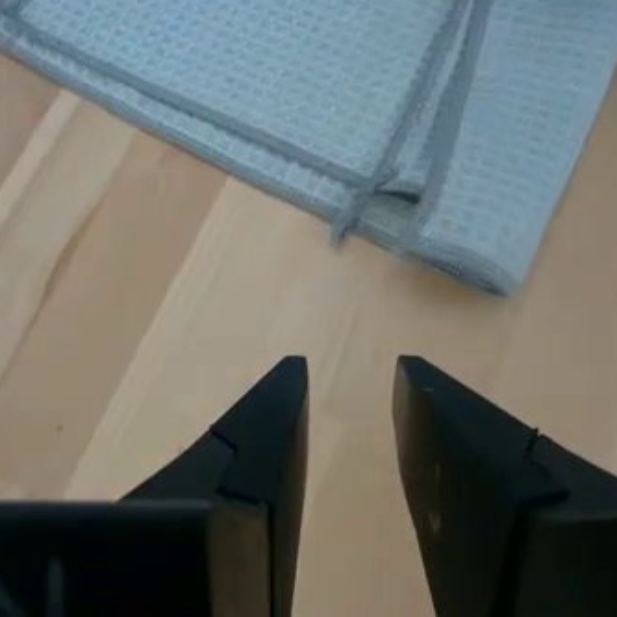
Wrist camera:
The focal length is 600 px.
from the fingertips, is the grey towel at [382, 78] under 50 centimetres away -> yep
